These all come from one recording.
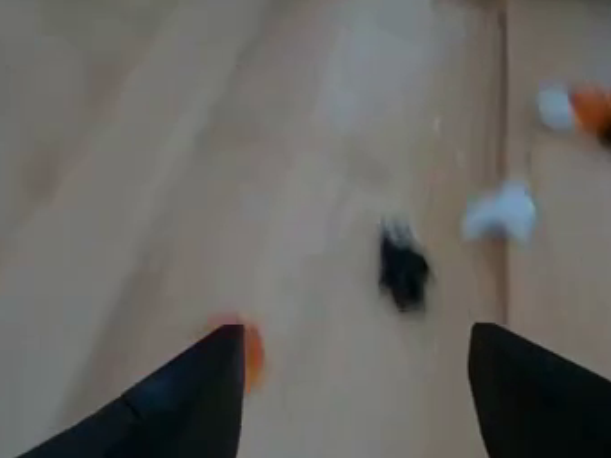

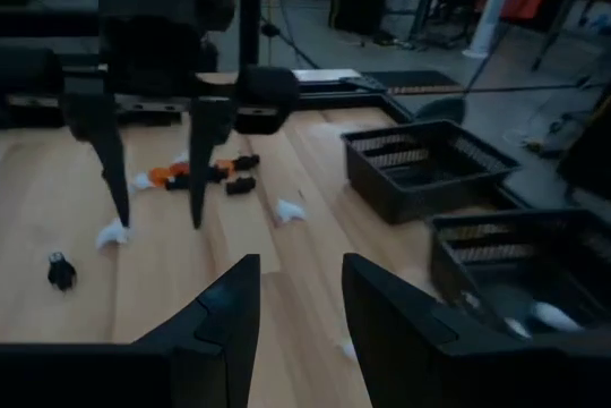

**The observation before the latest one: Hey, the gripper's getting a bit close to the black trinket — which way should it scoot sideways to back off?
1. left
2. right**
1. left

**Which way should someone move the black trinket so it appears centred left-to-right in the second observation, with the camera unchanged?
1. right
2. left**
1. right

